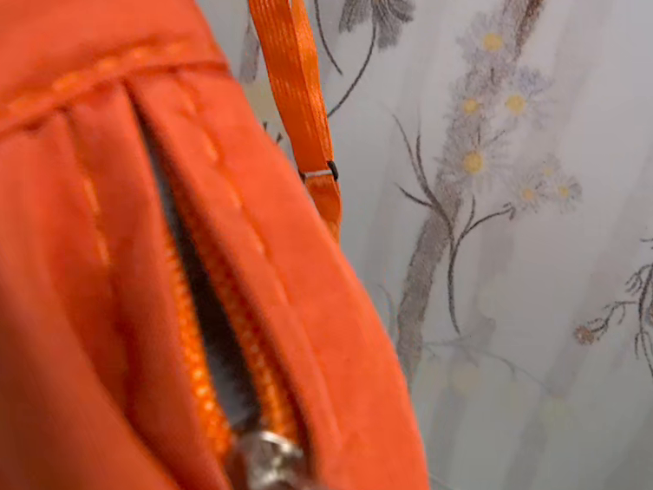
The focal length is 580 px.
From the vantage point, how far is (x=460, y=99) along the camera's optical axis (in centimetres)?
57.0

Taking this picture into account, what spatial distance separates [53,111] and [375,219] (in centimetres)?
57.5

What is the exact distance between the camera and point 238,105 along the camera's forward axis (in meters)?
0.08

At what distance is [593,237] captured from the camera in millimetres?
544

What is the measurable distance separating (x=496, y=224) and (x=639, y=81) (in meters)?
0.15

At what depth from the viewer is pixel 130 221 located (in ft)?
0.23

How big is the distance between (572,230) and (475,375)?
175 mm

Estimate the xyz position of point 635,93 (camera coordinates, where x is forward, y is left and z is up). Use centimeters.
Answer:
(50.6, -24.5, 10.9)

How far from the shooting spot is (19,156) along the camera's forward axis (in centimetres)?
6.9

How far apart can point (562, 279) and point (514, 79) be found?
17.6cm

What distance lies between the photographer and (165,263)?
0.233 feet

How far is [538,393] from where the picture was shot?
60.0 centimetres

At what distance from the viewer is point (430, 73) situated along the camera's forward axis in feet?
1.90

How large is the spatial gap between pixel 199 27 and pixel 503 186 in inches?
20.47

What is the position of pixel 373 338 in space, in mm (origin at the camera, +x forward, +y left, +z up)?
(78, -6, -12)

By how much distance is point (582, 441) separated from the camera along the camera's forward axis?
0.59 metres

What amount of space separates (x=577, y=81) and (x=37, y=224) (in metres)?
0.53

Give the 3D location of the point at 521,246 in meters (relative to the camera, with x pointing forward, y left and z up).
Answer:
(0.575, -0.184, -0.006)
